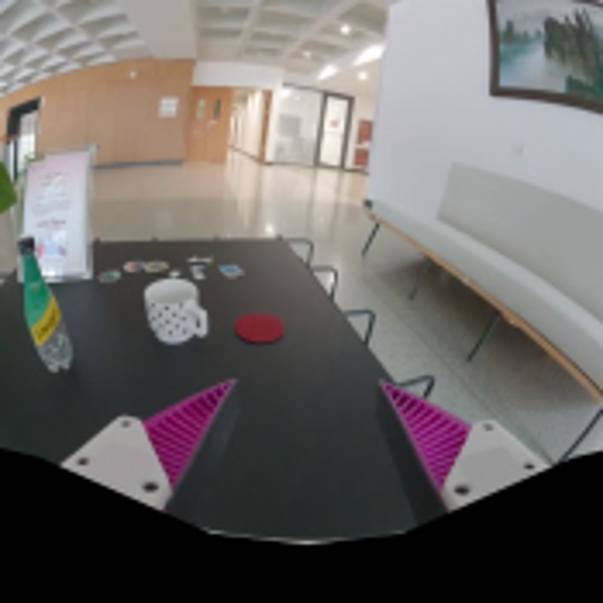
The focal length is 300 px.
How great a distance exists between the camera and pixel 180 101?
225.53 inches

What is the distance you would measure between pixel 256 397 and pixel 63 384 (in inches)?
11.94

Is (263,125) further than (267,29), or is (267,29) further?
(263,125)

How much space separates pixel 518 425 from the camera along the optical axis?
0.780 meters

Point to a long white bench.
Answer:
(525, 267)

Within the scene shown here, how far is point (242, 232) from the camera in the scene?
2.381 meters

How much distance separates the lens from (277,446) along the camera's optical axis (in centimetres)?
33.7

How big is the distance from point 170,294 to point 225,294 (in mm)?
157

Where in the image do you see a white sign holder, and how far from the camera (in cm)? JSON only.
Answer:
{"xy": [60, 208], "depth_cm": 53.0}

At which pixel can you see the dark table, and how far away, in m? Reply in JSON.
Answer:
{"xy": [284, 404], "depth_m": 0.400}

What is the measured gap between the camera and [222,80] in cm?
594.5

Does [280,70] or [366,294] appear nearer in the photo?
[366,294]

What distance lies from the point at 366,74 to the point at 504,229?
622.2 cm

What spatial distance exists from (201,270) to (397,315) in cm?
100.9

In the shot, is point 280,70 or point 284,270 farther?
point 280,70

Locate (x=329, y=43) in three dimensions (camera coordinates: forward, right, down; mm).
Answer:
(4426, 545, -5235)

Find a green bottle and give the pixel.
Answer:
[43, 315]

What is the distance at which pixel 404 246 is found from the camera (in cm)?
252.0

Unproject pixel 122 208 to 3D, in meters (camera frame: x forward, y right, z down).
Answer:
(2.692, -1.927, -0.943)

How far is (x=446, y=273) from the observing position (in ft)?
6.638

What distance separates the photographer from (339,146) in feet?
23.796
